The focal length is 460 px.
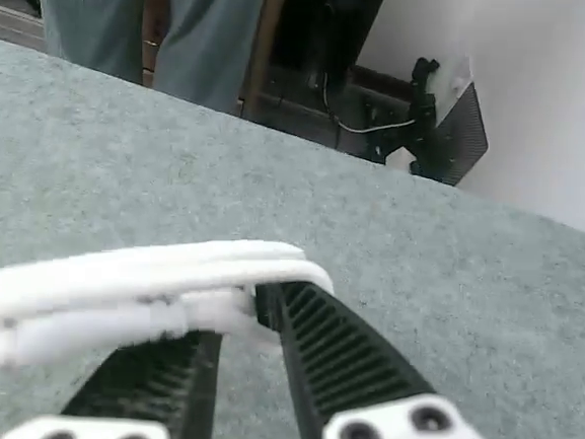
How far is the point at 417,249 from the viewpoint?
1.284 feet

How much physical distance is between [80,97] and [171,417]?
14.88 inches

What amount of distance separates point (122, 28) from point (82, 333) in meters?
0.875

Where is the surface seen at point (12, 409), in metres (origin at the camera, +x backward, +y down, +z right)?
(-0.252, 0.103, -0.153)

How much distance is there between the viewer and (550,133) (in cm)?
85.6

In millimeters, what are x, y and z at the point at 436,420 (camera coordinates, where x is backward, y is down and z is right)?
(-78, 34, 24)

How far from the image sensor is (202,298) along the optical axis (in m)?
0.110

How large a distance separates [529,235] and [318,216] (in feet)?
0.685

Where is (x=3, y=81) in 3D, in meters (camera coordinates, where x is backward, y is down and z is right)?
(-0.382, -0.115, -0.240)

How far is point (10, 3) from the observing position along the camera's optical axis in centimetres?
135.3

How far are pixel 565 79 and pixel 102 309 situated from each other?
3.231 ft

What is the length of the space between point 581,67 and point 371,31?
0.810 metres

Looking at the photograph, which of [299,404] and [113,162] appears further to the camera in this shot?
[113,162]

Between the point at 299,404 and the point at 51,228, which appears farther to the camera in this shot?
the point at 51,228

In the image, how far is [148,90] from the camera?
1.374ft

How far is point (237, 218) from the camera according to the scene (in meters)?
0.363

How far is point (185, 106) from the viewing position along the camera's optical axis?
419mm

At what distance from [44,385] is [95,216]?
11.9cm

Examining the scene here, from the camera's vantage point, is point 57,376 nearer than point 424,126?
Yes

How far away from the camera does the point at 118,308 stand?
98mm

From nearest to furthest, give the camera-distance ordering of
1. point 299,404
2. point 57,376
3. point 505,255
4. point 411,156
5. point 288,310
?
point 299,404
point 288,310
point 57,376
point 505,255
point 411,156

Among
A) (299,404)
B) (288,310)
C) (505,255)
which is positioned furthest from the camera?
(505,255)

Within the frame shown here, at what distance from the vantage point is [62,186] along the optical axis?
33.9 cm
